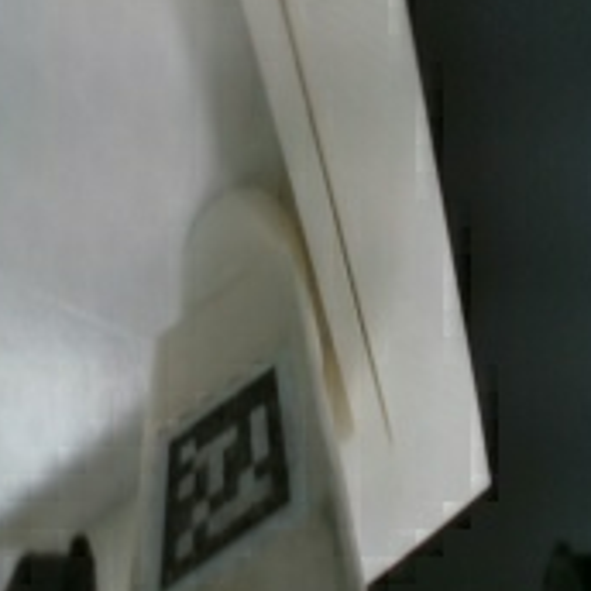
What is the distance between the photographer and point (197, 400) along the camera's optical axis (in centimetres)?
9.6

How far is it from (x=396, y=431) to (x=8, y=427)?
0.327 feet

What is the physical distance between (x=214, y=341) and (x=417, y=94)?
1.87 inches

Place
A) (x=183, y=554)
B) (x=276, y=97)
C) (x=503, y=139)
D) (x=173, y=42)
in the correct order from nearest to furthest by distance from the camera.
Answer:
1. (x=183, y=554)
2. (x=276, y=97)
3. (x=173, y=42)
4. (x=503, y=139)

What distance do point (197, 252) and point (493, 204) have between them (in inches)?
3.10

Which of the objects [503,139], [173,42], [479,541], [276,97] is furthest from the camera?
[479,541]

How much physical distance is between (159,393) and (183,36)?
0.048m

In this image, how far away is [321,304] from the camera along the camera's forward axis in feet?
0.390

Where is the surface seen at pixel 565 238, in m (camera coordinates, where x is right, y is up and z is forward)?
(0.075, 0.009, 0.152)

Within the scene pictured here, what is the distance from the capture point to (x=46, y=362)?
138mm

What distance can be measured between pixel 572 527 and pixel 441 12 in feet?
0.363

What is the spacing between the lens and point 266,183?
13.3cm

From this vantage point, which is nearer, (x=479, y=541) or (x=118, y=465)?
(x=118, y=465)

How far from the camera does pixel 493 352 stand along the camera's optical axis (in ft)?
0.520

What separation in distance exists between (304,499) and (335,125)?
4.7 cm

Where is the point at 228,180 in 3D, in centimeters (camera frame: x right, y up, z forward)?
(-1.6, 1.6, 13.2)

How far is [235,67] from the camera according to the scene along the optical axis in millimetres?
125

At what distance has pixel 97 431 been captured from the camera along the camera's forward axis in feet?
0.473

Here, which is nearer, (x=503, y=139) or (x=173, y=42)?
(x=173, y=42)

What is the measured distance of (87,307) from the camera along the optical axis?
0.444ft

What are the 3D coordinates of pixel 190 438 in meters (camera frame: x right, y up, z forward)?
(-0.018, -0.014, 0.091)

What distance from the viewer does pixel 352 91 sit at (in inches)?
4.08

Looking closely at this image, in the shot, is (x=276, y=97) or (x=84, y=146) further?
(x=84, y=146)
